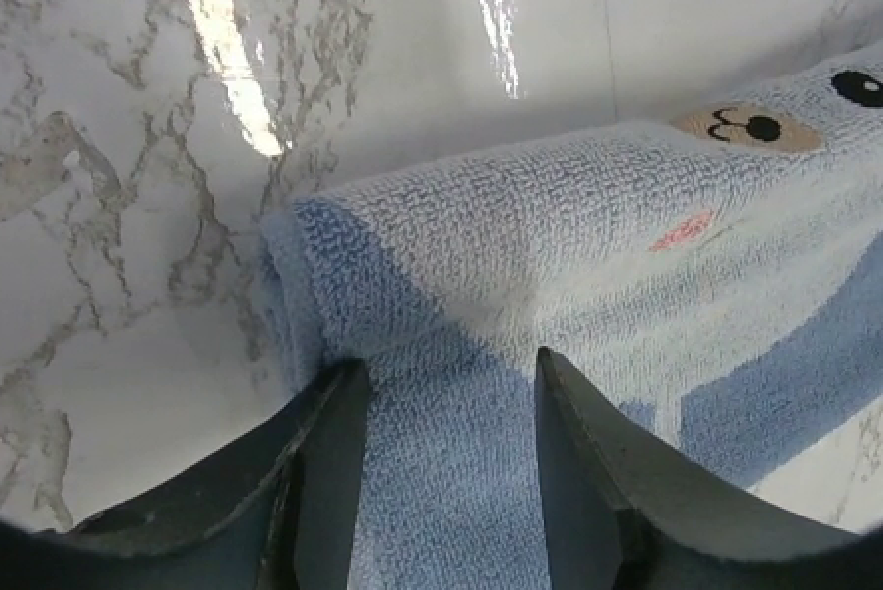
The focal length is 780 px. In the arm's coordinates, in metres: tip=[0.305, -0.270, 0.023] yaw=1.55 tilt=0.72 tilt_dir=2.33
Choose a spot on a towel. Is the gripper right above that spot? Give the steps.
Towel: at (749, 263)
Spot straight below the gripper: (444, 373)
Error right in the picture ≈ 0.085 m
Error up in the picture ≈ 0.005 m
Picture right, in the arm's axes = (cos(yaw), sin(yaw)) = (cos(1.55), sin(1.55)) = (0.021, 1.000)
Picture up, in the arm's axes = (-sin(yaw), cos(yaw)) = (-1.000, 0.021)
Move = error right × picture right + error up × picture up = 0.085 × (0.021, 1.000) + 0.005 × (-1.000, 0.021) = (-0.003, 0.085) m
Goal = tip + move = (0.305, -0.270) + (-0.003, 0.085) = (0.302, -0.185) m
Length of the move = √((-0.003)² + 0.085²) = 0.085 m
Lined up (within 0.02 m)? 0.085 ≥ 0.02, so no
